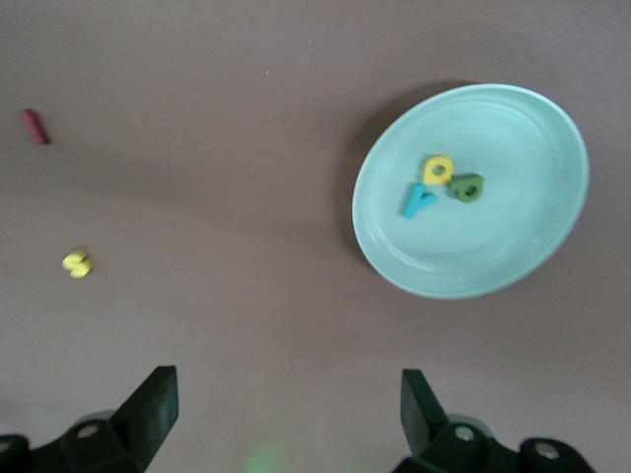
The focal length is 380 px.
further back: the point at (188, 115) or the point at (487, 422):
The point at (487, 422).
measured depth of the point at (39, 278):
397 millimeters.
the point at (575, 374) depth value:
462 millimeters.
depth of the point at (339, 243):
376 millimeters.
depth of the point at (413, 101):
311 millimeters.
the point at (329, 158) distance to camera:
334 millimeters.
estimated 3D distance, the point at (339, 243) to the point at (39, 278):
317 millimeters.
